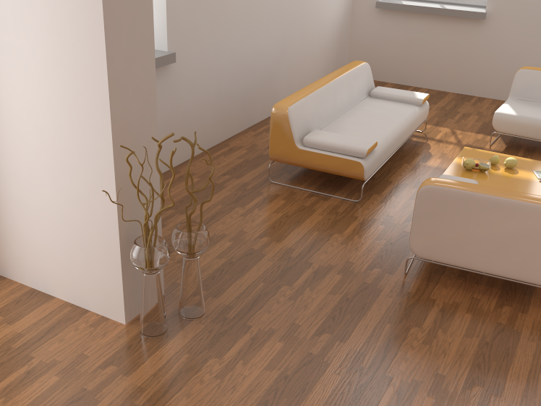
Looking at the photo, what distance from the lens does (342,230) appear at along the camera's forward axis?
457 cm

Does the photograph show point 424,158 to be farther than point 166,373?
Yes

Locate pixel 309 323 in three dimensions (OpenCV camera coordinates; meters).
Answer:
(0.21, 0.66, 3.54)

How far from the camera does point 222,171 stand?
5.49m

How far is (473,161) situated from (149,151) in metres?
3.01

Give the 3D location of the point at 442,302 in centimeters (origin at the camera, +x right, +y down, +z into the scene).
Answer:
(101, 59, 378)

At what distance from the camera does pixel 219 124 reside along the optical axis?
6045 mm

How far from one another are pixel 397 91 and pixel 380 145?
1.43 metres

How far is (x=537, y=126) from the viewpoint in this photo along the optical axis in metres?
6.01

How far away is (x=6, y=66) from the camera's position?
3170mm

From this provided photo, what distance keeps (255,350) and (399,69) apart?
19.3 ft

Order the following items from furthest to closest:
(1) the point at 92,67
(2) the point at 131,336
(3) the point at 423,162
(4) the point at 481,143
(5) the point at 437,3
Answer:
1. (5) the point at 437,3
2. (4) the point at 481,143
3. (3) the point at 423,162
4. (2) the point at 131,336
5. (1) the point at 92,67

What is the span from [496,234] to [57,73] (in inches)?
98.6

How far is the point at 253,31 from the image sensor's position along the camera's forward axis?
245 inches

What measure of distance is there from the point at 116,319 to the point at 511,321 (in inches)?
87.1

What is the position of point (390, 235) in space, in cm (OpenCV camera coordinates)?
(84, 23, 453)

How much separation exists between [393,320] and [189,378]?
1207mm

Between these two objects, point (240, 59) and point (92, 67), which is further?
point (240, 59)

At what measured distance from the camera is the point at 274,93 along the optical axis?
22.7 ft

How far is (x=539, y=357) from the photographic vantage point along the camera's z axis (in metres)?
3.36

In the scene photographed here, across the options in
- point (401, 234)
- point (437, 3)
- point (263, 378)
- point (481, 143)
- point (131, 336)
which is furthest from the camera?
point (437, 3)

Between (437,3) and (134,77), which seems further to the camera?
(437,3)

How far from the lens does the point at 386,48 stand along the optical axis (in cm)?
833
